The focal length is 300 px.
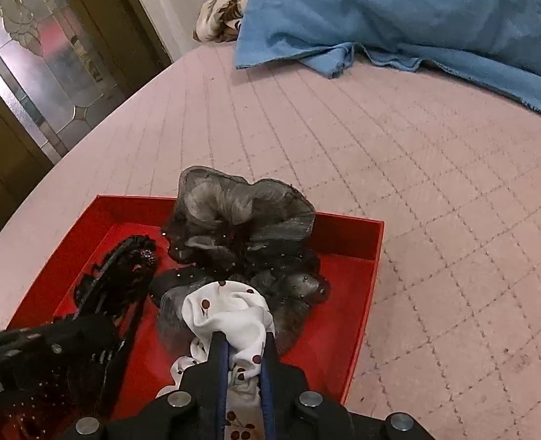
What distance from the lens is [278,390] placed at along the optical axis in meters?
0.077

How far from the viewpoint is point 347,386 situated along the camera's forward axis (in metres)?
0.098

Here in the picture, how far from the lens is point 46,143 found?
0.703m

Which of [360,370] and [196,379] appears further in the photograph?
[360,370]

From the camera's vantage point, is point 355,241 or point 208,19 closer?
point 355,241

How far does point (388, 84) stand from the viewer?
33.6 centimetres

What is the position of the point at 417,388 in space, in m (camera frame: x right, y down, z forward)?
(0.076, 0.079, 0.118)

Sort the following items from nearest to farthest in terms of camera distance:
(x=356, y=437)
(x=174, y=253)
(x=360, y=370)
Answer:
1. (x=356, y=437)
2. (x=360, y=370)
3. (x=174, y=253)

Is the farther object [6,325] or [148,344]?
[6,325]

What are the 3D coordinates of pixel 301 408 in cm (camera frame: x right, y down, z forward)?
(1.0, 4.9, 6.8)

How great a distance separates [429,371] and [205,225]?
138 mm

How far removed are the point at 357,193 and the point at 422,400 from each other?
0.487 feet

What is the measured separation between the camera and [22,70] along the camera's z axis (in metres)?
0.562

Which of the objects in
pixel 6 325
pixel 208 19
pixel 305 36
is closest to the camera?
pixel 6 325

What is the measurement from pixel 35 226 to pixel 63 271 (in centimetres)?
20.5

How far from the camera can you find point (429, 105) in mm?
287

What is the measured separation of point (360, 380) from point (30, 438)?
20.4cm

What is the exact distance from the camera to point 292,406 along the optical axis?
0.232 ft

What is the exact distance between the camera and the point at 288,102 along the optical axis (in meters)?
0.343

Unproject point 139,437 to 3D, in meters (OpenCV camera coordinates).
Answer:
(-0.030, 0.050, 0.051)

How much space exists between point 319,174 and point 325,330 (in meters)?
0.132

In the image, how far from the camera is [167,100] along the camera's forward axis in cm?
46.8

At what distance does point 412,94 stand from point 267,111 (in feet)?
0.582
